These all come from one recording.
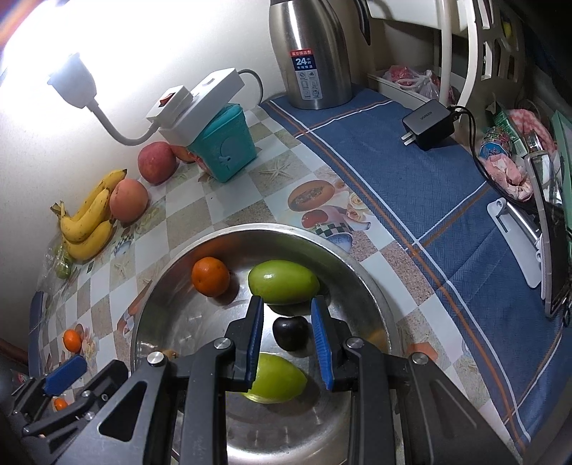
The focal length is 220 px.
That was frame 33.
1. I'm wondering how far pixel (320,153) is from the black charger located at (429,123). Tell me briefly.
roughly 153mm
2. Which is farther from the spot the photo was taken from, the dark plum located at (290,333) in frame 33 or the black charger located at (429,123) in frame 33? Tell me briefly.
That's the black charger.
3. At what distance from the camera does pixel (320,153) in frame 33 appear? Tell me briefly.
Roughly 263mm from the viewpoint.
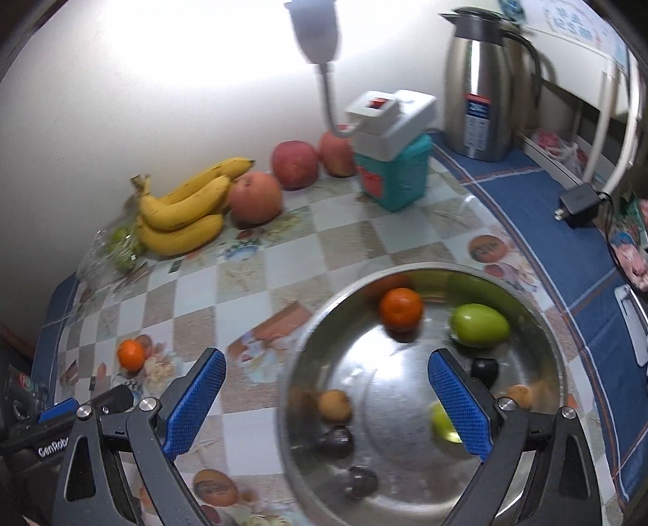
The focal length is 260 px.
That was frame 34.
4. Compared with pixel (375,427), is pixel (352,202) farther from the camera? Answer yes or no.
Yes.
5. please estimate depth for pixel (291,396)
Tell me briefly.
It's 171mm away.
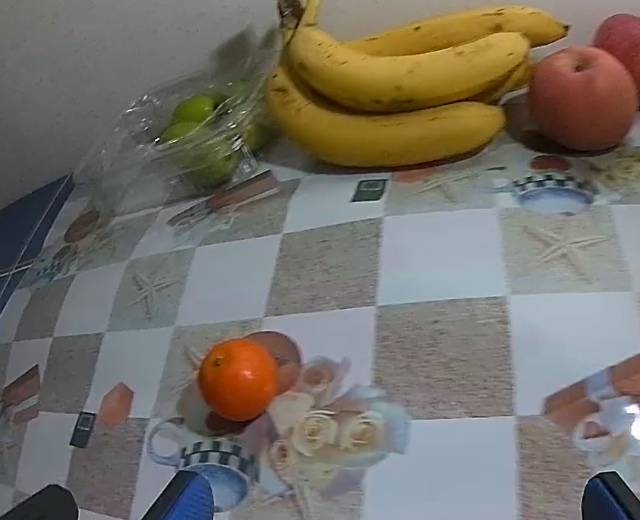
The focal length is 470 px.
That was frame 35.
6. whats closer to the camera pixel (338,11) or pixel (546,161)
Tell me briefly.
pixel (546,161)
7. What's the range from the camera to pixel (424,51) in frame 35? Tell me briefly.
It's about 301mm away.
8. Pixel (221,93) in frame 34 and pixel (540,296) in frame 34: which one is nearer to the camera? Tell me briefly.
Pixel (540,296) in frame 34 is nearer.
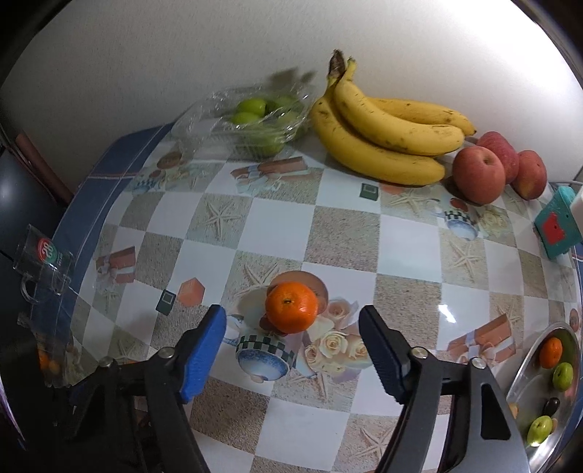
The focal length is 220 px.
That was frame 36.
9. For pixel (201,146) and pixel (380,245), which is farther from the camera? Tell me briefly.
The more distant is pixel (201,146).
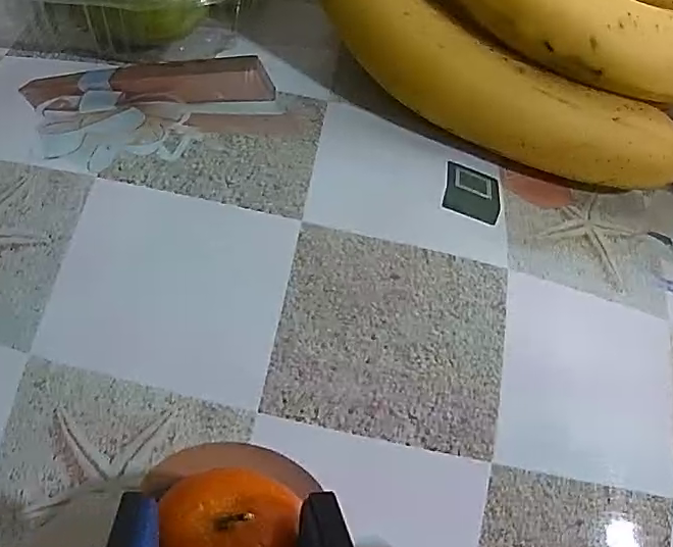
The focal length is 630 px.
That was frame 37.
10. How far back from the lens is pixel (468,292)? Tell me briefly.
Somewhere near 189mm.
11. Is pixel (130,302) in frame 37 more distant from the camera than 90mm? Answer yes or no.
Yes.
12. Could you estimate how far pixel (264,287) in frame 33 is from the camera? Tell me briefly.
Around 165mm.
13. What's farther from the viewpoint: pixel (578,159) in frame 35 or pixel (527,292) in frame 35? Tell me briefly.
pixel (578,159) in frame 35
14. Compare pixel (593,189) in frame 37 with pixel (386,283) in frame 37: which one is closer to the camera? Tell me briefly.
Pixel (386,283) in frame 37 is in front.
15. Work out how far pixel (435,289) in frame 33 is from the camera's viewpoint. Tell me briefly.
It's about 153mm away.
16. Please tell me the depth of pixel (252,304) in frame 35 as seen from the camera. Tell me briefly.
The depth is 271mm.
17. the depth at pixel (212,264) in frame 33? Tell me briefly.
Pixel (212,264) in frame 33 sits about 185mm away.
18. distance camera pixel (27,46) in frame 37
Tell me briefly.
I'd say 224mm.
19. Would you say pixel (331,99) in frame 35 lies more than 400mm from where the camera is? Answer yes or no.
No.
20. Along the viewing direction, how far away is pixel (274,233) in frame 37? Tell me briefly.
The camera is 189mm from pixel (274,233) in frame 37.
